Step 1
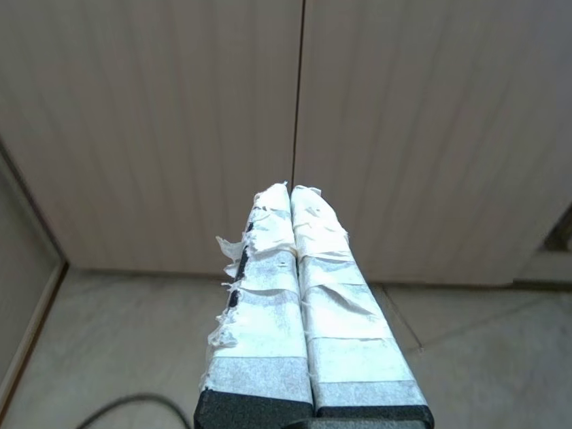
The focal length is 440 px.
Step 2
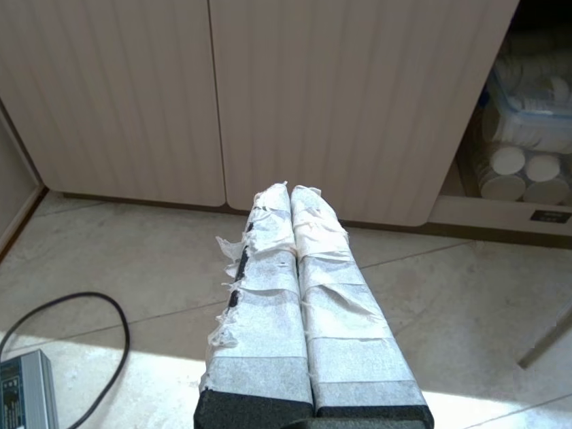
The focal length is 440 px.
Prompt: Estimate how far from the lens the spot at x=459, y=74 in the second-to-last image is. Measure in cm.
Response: Roughly 55.2 cm.

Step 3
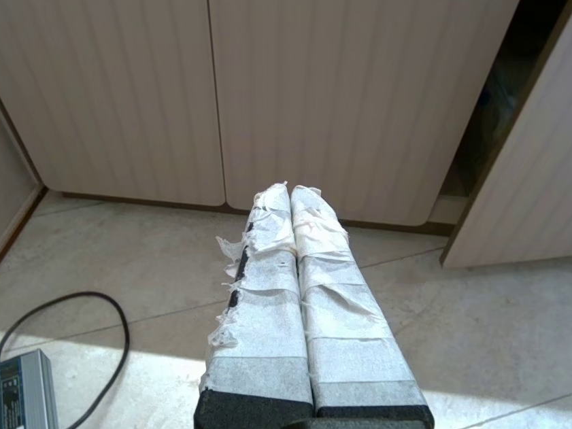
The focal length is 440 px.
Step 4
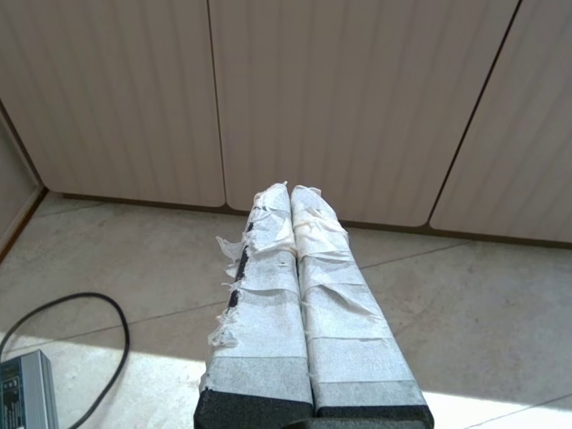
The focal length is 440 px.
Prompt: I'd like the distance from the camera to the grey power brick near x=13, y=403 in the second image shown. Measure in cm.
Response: Roughly 67.4 cm.

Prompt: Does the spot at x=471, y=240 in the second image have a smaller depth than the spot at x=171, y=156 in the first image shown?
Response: No.

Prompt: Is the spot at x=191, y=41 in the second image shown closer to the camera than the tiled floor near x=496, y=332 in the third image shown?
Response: Yes.

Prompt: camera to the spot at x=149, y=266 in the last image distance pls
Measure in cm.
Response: Roughly 93.7 cm.

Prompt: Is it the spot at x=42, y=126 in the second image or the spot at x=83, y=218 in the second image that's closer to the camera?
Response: The spot at x=42, y=126 in the second image.

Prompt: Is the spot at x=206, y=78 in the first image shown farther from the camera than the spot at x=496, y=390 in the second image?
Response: No.

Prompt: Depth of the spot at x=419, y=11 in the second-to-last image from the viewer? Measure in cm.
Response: Roughly 64.7 cm.

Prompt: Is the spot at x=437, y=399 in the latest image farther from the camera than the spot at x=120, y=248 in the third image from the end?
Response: No.

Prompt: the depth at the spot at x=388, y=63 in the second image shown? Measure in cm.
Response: Roughly 70.9 cm.

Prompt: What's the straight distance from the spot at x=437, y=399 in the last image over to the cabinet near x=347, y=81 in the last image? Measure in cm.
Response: Roughly 55.8 cm.

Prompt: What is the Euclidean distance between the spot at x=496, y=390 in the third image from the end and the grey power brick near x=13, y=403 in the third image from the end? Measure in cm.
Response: Roughly 80.8 cm.

